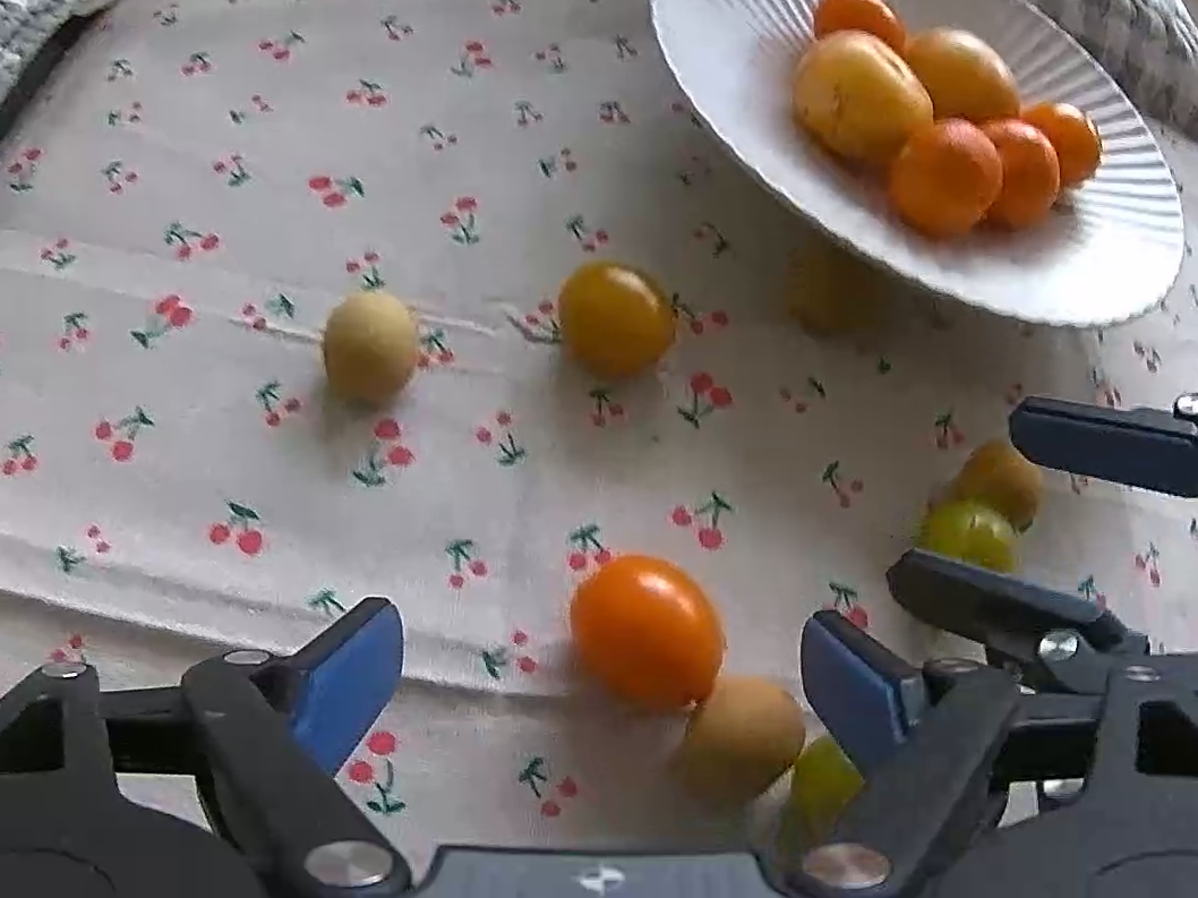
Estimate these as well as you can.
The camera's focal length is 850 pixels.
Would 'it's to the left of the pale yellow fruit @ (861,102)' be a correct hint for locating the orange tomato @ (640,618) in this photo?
yes
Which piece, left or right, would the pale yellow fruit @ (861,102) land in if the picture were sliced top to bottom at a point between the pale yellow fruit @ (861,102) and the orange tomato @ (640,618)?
right
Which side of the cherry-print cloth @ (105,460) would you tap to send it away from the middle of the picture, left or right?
right
